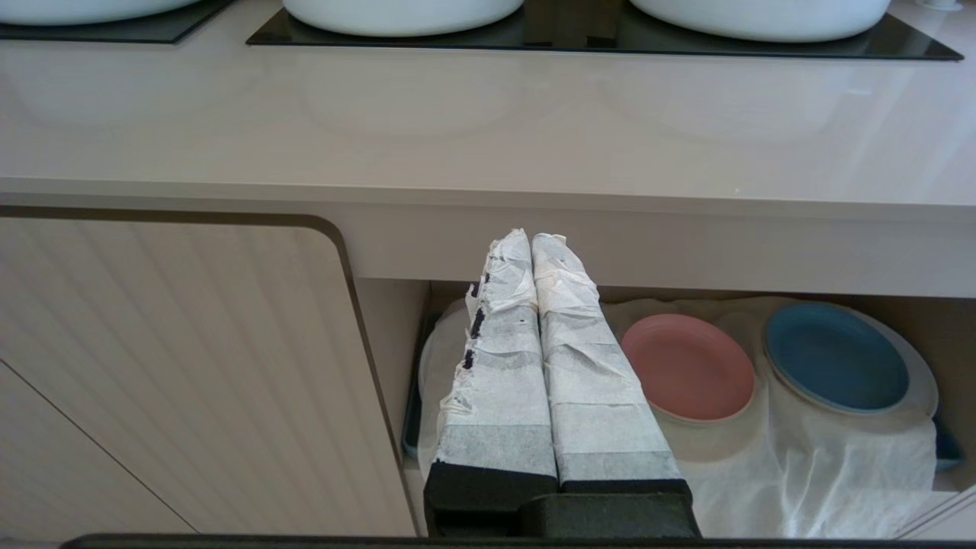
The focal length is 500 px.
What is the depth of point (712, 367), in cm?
74.6
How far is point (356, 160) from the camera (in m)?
0.385
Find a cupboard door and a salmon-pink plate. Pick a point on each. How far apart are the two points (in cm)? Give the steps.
Cupboard door: at (176, 374), depth ≈ 53.3 cm
Salmon-pink plate: at (688, 368), depth ≈ 74.6 cm
Offset in the image plane ≈ 63.8 cm
Depth offset = 74.6 - 53.3 = 21.3 cm
Total distance = √(offset in the image plane² + depth offset²) = √(63.8² + 21.3²) = 67.3 cm
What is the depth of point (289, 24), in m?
0.595
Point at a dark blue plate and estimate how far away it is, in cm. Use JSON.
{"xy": [836, 357], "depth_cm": 74.7}
